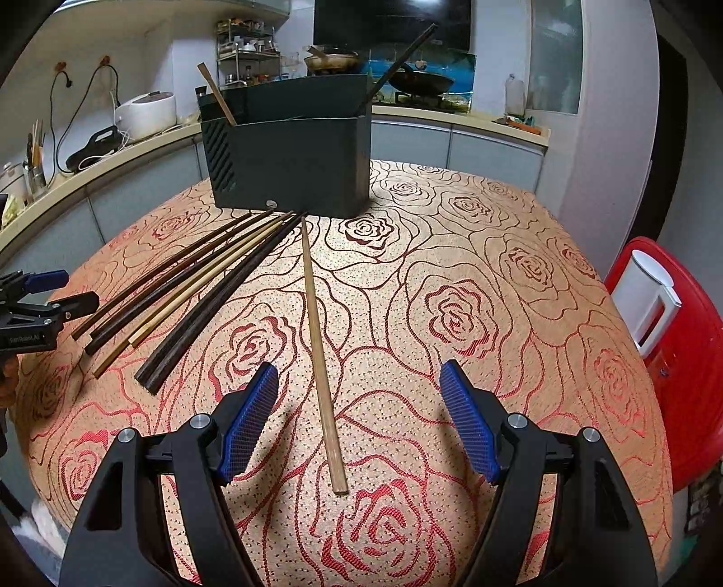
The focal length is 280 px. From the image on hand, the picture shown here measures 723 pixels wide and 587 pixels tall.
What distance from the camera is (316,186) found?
288 millimetres

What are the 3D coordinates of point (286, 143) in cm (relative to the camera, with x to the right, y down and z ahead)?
(-7.8, -16.4, 25.9)

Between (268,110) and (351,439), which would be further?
(268,110)

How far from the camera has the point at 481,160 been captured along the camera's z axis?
0.91 m

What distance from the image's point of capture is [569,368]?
15.1 cm

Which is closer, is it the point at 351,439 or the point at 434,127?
the point at 351,439

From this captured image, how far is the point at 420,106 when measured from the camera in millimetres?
998

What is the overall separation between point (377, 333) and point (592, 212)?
921 mm

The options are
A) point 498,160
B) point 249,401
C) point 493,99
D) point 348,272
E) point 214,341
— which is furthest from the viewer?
point 493,99

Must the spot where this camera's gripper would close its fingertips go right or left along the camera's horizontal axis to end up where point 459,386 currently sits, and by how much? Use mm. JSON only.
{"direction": "right", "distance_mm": 36}

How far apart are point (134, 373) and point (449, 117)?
1.14 m

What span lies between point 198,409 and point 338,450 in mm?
82

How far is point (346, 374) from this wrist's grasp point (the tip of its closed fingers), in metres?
0.03

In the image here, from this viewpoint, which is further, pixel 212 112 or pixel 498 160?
pixel 498 160

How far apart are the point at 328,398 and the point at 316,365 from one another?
0.02 m

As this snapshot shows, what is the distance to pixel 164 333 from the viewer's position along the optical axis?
0.554 feet

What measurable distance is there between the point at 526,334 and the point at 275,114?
1.151ft

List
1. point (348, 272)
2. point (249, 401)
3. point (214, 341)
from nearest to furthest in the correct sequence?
1. point (249, 401)
2. point (214, 341)
3. point (348, 272)

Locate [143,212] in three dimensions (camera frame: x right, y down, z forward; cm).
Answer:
(-64.8, -25.3, 62.2)

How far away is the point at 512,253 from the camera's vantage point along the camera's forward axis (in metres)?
0.26

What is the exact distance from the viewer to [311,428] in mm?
128

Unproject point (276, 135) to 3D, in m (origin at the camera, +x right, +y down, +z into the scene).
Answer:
(-0.089, -0.174, 0.255)

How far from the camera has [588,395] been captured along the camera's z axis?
0.434 ft

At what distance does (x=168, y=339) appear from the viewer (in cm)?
15.6

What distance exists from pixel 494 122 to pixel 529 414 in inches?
48.92

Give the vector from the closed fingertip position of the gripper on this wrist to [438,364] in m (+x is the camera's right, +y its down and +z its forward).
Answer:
(0.047, 0.004, 0.030)

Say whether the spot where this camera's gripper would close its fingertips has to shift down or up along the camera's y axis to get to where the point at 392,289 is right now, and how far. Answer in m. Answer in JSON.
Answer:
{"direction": "up", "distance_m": 0.042}
